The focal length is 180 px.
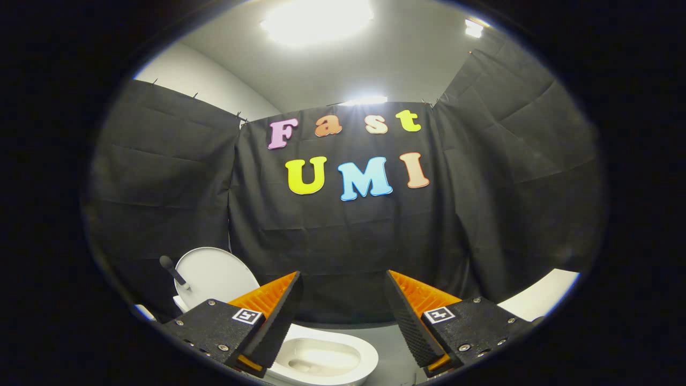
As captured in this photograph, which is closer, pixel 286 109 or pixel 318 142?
pixel 318 142

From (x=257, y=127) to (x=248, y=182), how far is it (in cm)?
75.5

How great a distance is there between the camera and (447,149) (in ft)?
3.717

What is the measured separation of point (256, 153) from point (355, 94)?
8.933ft

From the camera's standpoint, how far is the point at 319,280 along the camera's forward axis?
1061 mm

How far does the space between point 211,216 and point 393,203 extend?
4.302ft

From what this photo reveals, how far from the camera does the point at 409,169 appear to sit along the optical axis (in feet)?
3.997

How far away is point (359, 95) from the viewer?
9.873ft

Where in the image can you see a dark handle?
(172, 271)

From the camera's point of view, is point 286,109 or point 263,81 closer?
point 263,81

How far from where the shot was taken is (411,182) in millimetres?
1187

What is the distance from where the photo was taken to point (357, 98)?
10.272 ft

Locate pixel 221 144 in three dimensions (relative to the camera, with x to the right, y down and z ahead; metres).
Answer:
(-1.190, -0.597, 1.248)

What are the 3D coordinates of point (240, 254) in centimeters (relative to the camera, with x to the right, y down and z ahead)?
(-79.9, 46.4, 106.7)

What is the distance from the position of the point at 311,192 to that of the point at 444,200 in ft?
3.122

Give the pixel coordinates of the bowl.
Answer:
[324, 358]

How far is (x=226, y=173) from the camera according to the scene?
1246 mm

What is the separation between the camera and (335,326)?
95.4 cm

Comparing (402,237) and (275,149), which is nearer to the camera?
(402,237)
